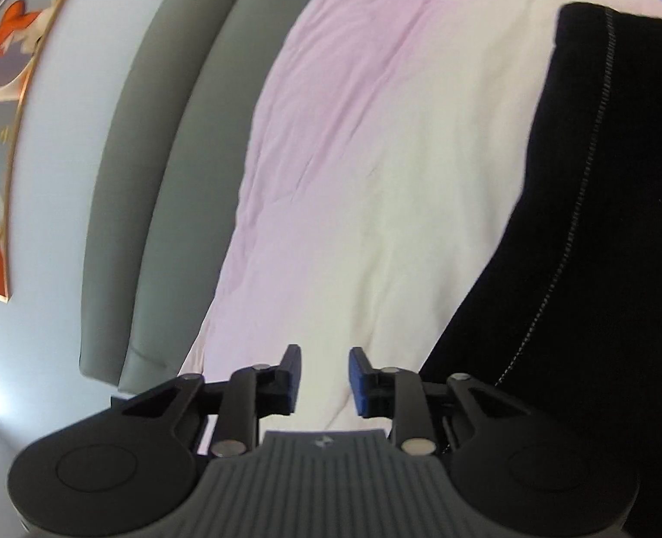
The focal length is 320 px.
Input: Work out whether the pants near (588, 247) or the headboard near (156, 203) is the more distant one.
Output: That's the headboard.
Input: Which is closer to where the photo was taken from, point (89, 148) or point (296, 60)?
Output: The closer one is point (296, 60).
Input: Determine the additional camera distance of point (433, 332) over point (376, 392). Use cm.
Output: My estimate is 8.1 centimeters.
